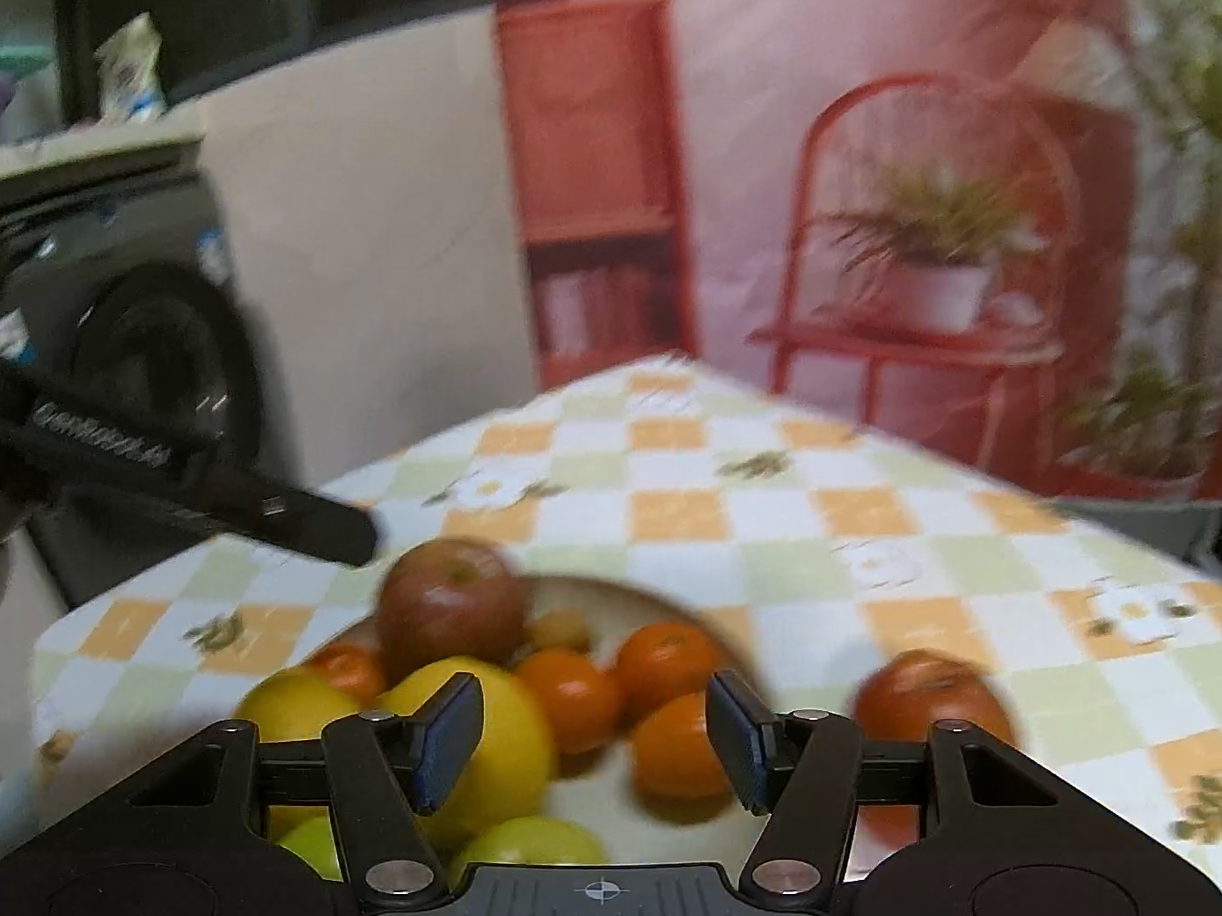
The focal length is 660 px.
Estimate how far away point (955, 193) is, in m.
0.64
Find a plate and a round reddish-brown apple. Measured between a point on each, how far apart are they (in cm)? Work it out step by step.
Plate: at (592, 795), depth ≈ 21.7 cm
Round reddish-brown apple: at (450, 597), depth ≈ 23.6 cm
Difference across the image ≈ 8.5 cm
Depth difference = 23.6 − 21.7 = 1.9 cm
Distance = √(difference across the image² + depth difference²) = √(8.5² + 1.9²) = 8.7 cm
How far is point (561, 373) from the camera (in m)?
0.83
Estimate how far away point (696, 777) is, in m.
0.20
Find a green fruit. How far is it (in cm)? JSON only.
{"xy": [524, 839], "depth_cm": 15.9}
